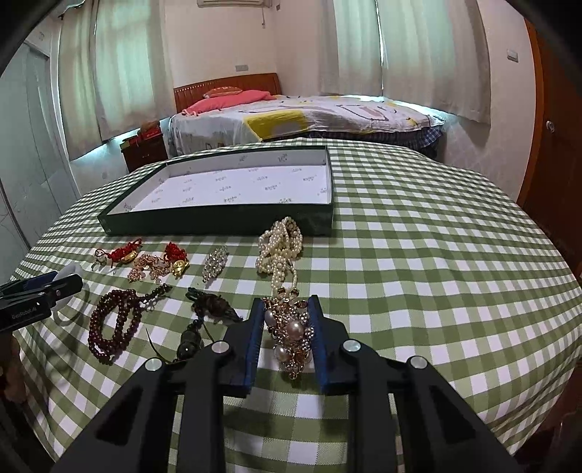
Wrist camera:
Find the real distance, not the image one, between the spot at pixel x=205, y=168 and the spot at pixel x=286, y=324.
Roughly 0.376m
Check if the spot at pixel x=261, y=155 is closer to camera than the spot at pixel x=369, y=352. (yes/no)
No
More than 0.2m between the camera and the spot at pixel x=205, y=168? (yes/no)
Yes
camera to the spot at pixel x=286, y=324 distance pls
Roughly 0.114m
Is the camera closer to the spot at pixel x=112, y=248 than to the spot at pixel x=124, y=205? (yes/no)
Yes
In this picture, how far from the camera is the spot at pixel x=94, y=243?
Roughly 0.255m
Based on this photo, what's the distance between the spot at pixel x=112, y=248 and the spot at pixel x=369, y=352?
Roughly 0.314m
